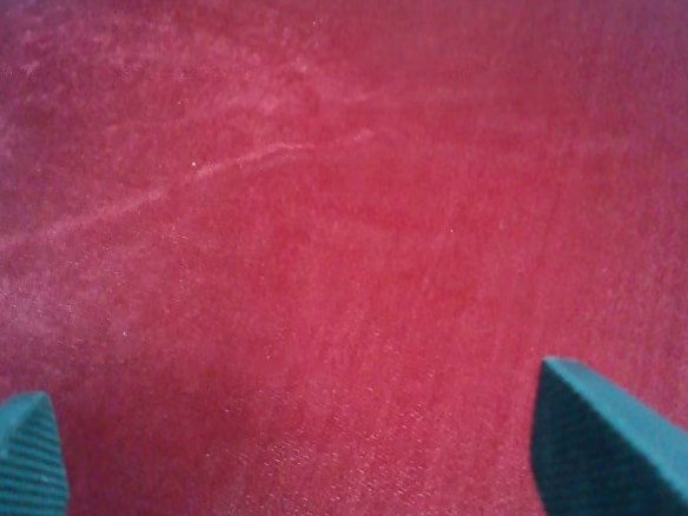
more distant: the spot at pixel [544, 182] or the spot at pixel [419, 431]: spot at pixel [544, 182]
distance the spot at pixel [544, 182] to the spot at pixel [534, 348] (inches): 4.3
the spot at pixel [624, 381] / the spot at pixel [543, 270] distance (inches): 2.9
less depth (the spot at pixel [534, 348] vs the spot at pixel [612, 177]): spot at pixel [534, 348]
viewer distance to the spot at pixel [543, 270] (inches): 15.9
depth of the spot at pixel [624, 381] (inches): 14.7
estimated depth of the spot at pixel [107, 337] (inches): 15.1
